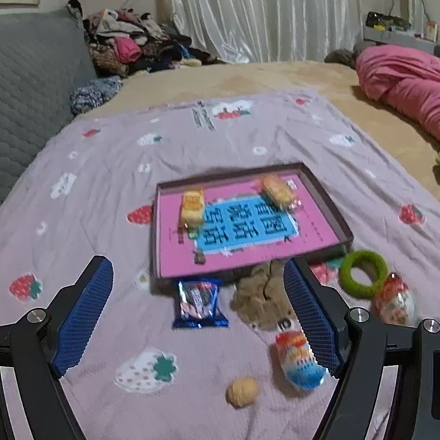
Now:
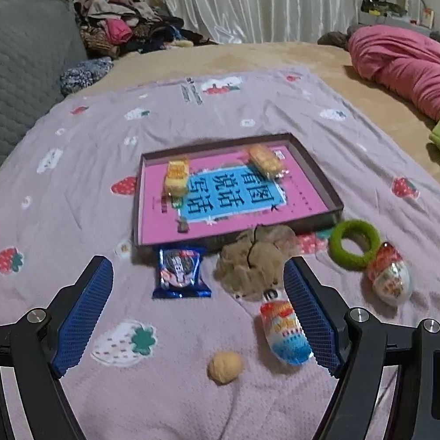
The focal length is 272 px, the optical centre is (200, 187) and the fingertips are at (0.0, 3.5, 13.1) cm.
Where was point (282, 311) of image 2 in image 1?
[296, 341]
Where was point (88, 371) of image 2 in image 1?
[112, 397]
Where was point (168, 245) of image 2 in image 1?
[187, 277]
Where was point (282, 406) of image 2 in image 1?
[295, 426]
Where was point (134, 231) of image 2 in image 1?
[153, 262]
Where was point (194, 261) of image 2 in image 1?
[212, 293]
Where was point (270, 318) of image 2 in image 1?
[285, 348]
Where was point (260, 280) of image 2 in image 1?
[275, 311]
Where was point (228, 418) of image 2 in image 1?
[245, 438]
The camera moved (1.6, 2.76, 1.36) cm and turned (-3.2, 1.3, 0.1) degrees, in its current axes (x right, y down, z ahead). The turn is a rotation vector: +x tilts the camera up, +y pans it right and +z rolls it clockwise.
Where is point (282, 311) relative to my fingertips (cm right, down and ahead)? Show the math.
In image 1: (296, 341)
Lens distortion: too large to triangulate
Depth by eye ≈ 23.4 cm
Right of the camera ≈ 7.9 cm
Down from the camera ≈ 11.9 cm
From the fingertips = (right, down, depth) − fingertips = (7.9, 11.9, 23.4) − (0.0, 3.5, 13.1) = (7.9, 8.4, 10.3) cm
Between the fingers? no
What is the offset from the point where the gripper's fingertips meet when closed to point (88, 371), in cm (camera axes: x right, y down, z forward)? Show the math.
In image 1: (112, 397)
Lens distortion: too large to triangulate
Depth by eye ≈ 22.9 cm
Right of the camera ≈ -12.3 cm
Down from the camera ≈ 20.2 cm
From the fingertips = (right, down, depth) − fingertips = (-12.3, 20.2, 22.9) − (0.0, 3.5, 13.1) = (-12.3, 16.7, 9.8) cm
Between the fingers? no
